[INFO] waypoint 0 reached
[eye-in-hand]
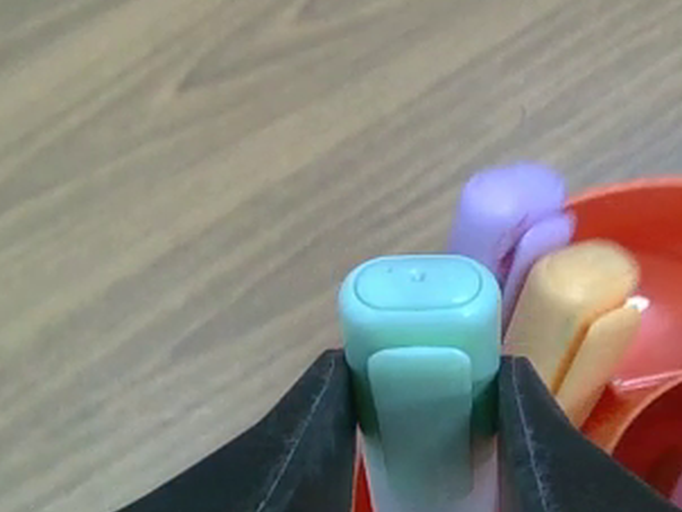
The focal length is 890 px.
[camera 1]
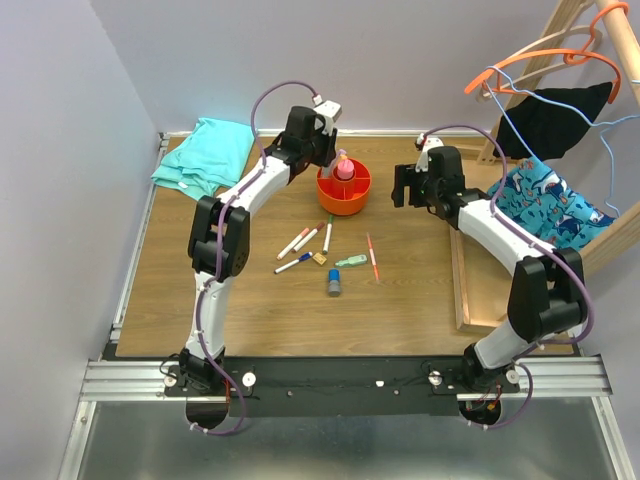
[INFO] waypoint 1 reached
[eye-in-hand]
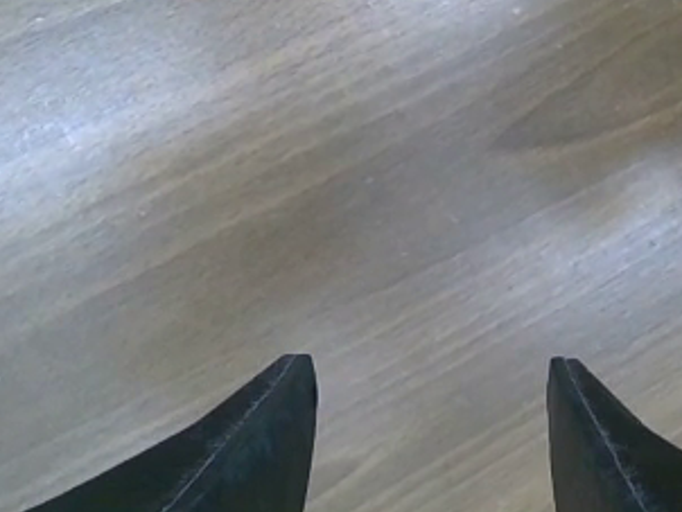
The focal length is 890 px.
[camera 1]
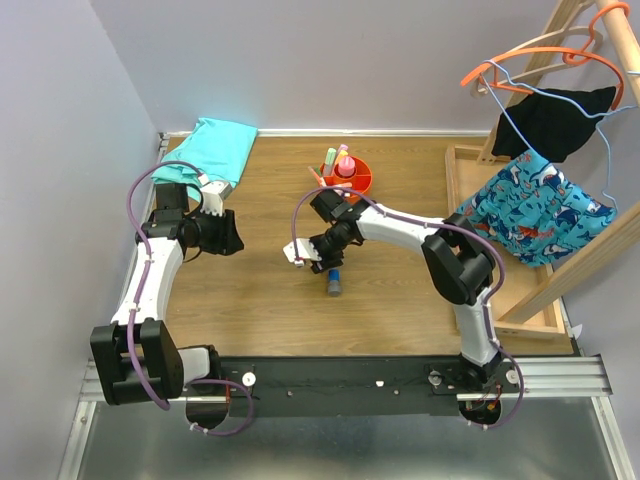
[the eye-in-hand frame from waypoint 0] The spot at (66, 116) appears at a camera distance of 11.9 inches.
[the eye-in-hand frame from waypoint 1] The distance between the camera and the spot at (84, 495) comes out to 3.7 inches.
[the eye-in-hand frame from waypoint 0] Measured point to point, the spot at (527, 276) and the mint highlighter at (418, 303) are 1.4 inches apart.
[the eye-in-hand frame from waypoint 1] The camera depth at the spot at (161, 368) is 10.3 inches.
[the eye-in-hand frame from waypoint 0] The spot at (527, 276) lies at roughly 6.2 inches from the camera.
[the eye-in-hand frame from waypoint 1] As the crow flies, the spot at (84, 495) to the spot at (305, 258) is 6.8 inches.
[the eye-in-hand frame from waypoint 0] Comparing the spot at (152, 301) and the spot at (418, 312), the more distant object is the spot at (152, 301).
